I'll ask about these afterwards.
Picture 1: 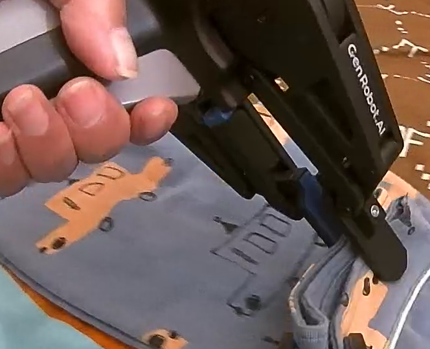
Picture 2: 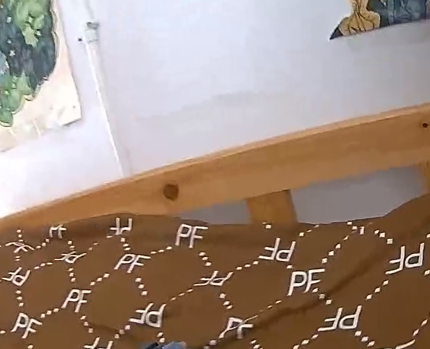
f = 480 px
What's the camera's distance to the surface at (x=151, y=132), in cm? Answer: 61.4
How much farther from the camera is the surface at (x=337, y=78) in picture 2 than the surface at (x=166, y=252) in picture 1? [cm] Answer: 28.1
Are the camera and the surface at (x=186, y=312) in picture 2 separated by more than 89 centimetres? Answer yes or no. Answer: No.
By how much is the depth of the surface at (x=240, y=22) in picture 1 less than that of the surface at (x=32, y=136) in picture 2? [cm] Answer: 54.2
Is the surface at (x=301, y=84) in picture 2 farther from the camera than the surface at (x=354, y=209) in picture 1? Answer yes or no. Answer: Yes.
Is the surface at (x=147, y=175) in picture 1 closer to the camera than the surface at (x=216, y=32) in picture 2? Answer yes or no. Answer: Yes.
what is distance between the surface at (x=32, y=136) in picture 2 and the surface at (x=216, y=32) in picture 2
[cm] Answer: 32.0
